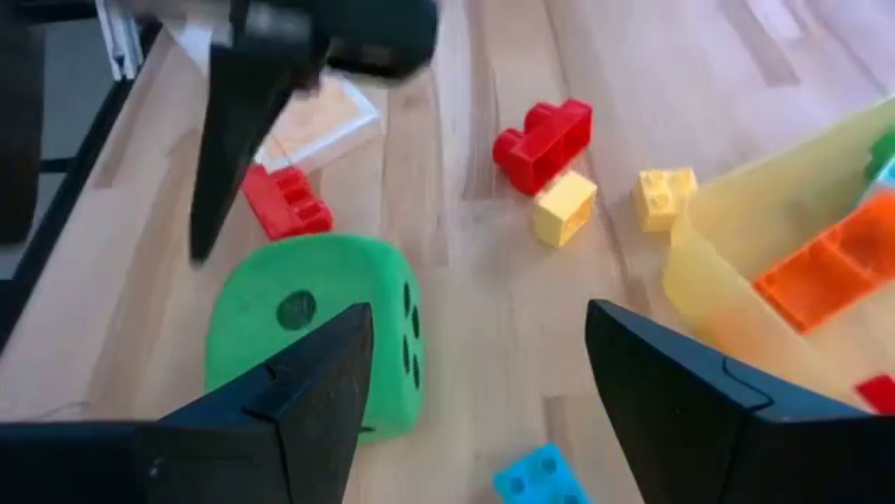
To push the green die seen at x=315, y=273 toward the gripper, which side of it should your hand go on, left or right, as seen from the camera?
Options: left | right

left

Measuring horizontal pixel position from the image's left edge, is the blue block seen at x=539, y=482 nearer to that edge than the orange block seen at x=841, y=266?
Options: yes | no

yes

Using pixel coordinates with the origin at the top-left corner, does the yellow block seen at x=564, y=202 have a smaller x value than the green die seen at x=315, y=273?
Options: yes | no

no

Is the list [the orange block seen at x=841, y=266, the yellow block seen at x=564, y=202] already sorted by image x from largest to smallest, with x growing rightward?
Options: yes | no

yes

